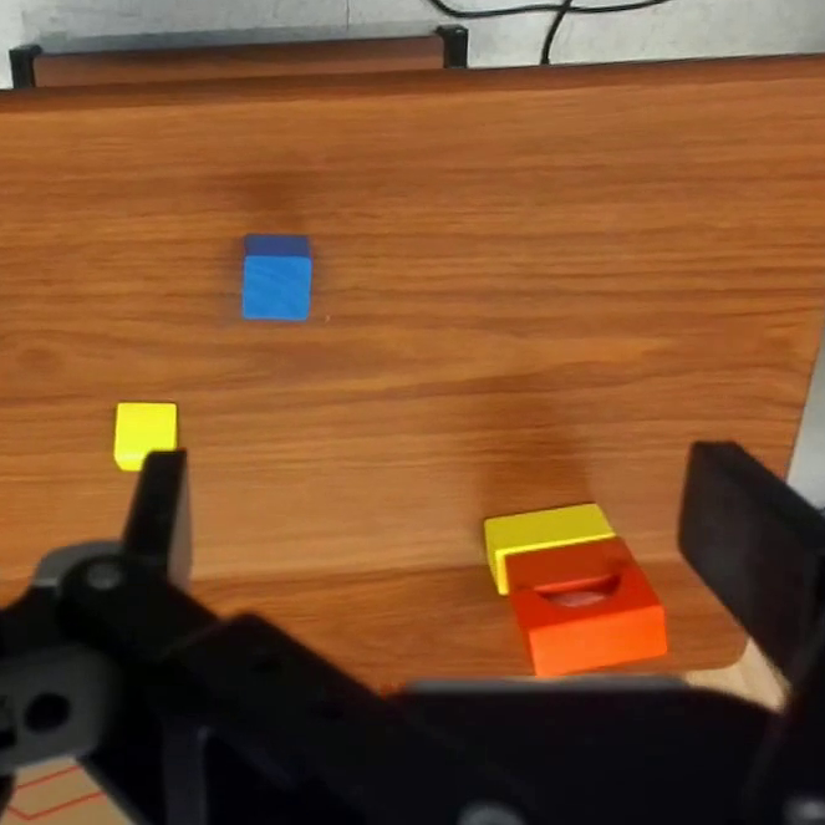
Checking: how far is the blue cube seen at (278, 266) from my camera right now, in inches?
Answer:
15.3 in
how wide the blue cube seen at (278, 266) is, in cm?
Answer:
2.9 cm
